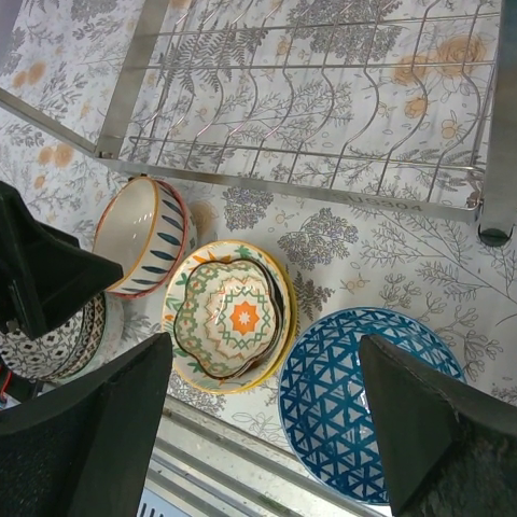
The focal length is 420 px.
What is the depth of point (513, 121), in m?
0.17
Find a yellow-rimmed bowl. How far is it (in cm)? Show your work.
Position in the image: (222, 250)
Opposite edges: (229, 240), (229, 393)
Size in the image = 393 - 240 = 153 px
Physical size ≈ 11.9 cm
Depth = focal length * physical size / size in the image = 420 * 11.9 / 153 = 32.7 cm
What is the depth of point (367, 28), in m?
0.40
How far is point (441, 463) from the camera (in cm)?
7.8
